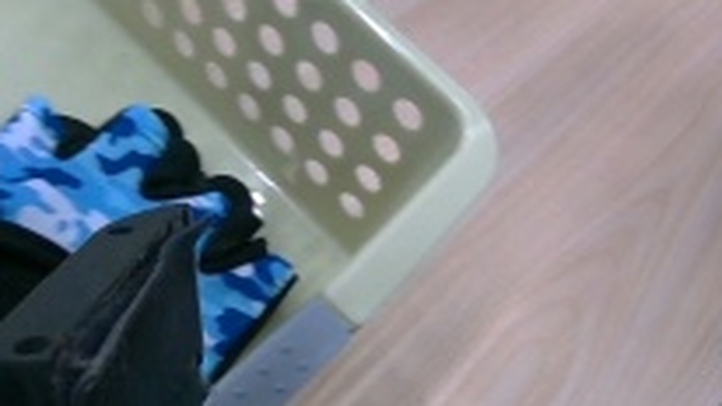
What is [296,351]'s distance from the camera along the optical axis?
5.56 inches

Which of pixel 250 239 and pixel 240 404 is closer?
pixel 240 404

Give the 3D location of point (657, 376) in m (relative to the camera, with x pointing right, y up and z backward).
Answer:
(0.104, -0.061, -0.262)

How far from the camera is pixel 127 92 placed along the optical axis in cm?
25.5

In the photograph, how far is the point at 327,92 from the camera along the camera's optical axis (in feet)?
0.694

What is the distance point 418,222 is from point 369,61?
0.171ft

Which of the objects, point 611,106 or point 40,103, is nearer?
point 40,103

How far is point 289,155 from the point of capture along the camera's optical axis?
9.43 inches

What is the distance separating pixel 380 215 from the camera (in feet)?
0.732

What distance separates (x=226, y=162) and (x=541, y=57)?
0.504 ft

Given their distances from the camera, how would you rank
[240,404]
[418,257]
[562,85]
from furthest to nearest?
[562,85] → [418,257] → [240,404]

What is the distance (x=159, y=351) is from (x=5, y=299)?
0.119m

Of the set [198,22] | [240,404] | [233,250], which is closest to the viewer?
[240,404]

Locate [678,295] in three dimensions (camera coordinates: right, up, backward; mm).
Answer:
(121, -35, -282)

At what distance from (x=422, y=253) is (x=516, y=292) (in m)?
0.112

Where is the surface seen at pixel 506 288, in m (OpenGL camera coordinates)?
(0.051, -0.030, -0.262)

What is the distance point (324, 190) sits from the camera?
0.238m

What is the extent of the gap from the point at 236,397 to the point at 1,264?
8.6 centimetres

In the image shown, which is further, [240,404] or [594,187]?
[594,187]

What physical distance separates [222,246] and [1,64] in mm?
101

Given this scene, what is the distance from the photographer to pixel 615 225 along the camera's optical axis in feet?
0.954

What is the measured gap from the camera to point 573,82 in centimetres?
32.7

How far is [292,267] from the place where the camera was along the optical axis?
0.715ft
